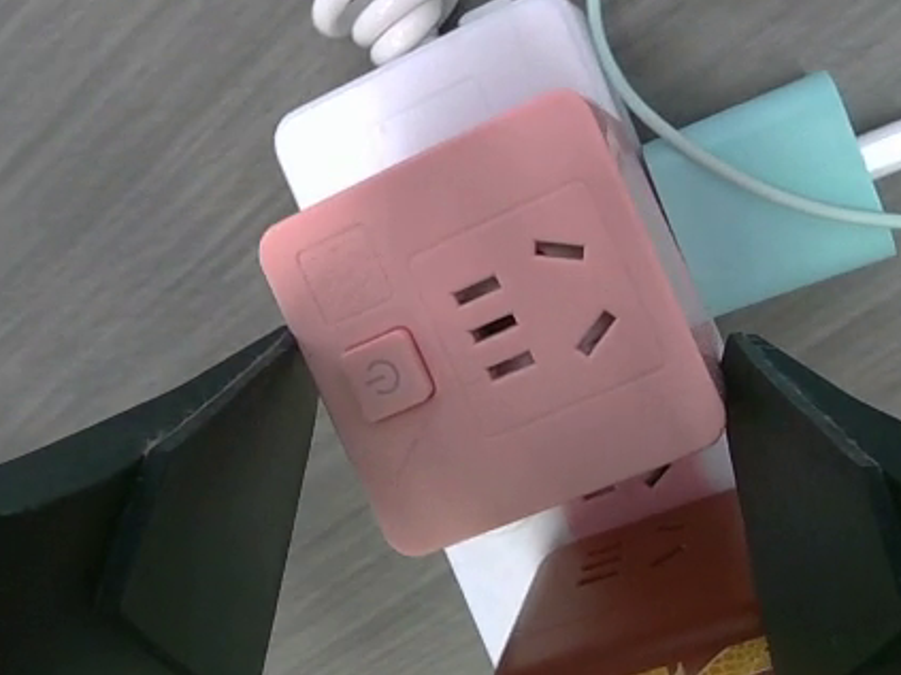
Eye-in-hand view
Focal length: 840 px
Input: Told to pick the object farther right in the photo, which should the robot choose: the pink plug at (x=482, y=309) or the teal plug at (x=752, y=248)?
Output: The teal plug.
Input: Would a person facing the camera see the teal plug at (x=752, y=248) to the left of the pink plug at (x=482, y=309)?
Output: Yes.
